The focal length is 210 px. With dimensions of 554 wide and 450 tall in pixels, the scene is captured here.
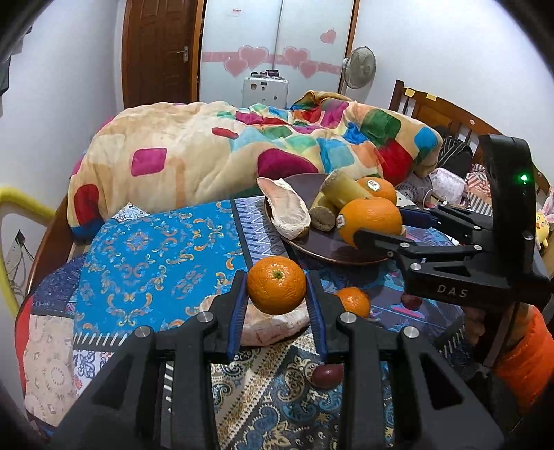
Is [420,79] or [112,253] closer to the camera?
[112,253]

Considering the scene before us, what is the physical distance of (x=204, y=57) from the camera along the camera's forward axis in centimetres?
136.6

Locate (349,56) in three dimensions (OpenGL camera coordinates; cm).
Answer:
(57.9, 133.8, -125.1)

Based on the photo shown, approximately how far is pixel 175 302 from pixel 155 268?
50mm

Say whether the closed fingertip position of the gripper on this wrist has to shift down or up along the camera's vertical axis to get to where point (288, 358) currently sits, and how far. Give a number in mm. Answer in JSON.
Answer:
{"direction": "down", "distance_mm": 72}

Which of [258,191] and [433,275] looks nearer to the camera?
[433,275]

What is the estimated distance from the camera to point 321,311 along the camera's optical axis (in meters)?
0.084

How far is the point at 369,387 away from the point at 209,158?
498 mm

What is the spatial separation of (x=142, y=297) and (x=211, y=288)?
0.073m

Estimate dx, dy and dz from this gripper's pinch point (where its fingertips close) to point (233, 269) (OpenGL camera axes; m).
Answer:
(-0.045, -0.012, -0.079)

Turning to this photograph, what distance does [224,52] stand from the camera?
1.391 m

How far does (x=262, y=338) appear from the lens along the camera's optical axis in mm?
137

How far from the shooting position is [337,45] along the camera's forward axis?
1540 mm

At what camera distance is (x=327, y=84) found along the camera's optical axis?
1.834 metres

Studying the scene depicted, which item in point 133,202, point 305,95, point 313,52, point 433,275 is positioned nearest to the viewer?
point 433,275

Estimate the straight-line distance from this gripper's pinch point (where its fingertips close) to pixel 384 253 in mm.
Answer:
81

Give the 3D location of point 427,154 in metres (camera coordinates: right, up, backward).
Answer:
(0.508, 0.233, -0.568)

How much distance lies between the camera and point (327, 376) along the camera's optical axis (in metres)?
0.121

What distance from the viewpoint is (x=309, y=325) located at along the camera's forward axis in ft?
0.550

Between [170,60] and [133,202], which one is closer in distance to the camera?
[133,202]

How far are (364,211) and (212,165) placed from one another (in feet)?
1.239

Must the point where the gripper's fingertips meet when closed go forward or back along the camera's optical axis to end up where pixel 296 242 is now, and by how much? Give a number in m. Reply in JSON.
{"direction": "forward", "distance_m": 0.090}

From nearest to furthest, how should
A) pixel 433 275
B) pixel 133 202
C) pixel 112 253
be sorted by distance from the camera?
pixel 433 275 → pixel 112 253 → pixel 133 202

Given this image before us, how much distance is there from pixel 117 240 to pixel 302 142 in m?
0.520

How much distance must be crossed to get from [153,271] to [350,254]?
0.694 feet

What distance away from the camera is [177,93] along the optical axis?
75.74 inches

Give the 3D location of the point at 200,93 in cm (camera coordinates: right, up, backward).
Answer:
(-70.0, 118.0, -158.8)
